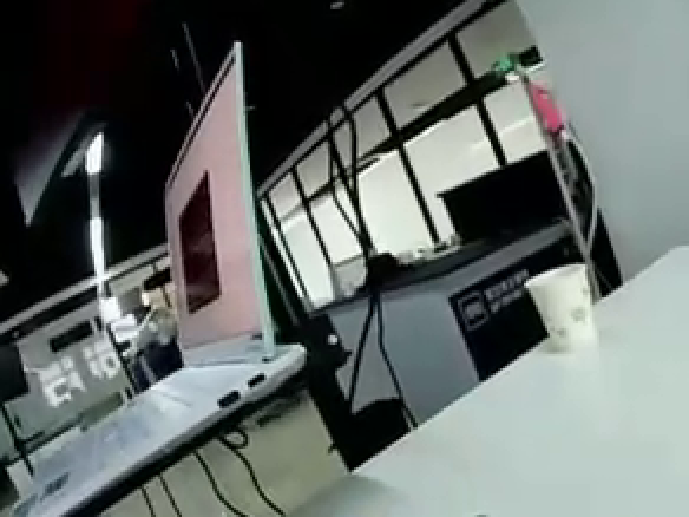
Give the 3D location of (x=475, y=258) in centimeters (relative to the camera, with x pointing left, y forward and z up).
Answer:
(-57.6, 216.4, 0.6)

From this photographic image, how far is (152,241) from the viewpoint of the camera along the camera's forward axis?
528.9 centimetres

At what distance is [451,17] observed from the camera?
139.69 inches

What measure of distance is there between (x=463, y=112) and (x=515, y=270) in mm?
1984

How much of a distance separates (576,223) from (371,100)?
2788 millimetres

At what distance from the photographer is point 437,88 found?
3.926 meters

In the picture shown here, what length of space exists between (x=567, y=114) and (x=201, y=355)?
238.7cm

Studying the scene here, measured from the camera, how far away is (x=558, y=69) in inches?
90.73

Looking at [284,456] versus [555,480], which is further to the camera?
[284,456]

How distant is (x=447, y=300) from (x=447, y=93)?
7.920ft

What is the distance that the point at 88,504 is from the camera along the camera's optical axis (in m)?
0.255

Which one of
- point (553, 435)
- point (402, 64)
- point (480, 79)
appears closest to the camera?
point (553, 435)

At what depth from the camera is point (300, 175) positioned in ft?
18.529

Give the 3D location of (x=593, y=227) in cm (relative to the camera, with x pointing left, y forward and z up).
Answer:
(-124.3, 231.5, 19.5)

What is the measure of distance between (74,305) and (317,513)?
539.0cm

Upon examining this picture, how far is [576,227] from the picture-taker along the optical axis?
2362 mm

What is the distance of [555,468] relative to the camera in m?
0.286

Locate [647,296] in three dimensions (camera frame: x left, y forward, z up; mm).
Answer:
(-399, 576, -37)

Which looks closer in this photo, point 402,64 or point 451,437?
point 451,437

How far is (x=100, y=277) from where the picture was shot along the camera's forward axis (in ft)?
16.553

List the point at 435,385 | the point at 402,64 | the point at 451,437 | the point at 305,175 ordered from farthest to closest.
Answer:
1. the point at 305,175
2. the point at 402,64
3. the point at 435,385
4. the point at 451,437

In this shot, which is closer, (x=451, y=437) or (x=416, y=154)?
(x=451, y=437)

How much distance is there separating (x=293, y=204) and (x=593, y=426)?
5.569 meters
